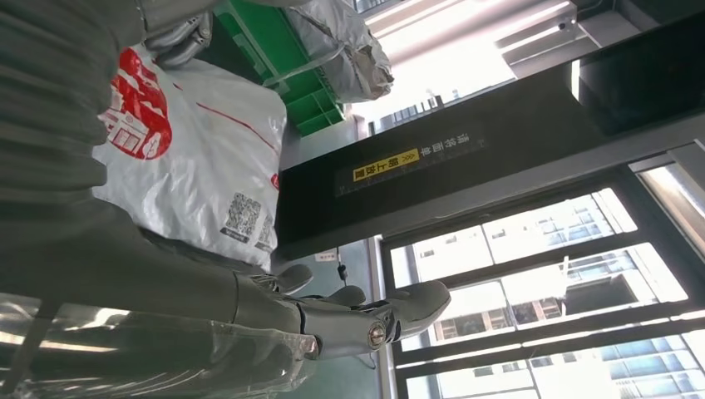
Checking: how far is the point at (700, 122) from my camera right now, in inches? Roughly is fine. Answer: Somewhere near 14 inches.
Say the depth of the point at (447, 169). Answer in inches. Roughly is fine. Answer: Approximately 17 inches.
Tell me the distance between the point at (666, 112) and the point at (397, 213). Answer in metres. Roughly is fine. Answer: Around 0.28 metres.
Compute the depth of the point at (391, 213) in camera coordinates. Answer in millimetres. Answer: 428 millimetres.
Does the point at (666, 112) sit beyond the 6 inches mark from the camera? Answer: Yes
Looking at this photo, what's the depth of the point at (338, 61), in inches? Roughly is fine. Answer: It's 23 inches away.
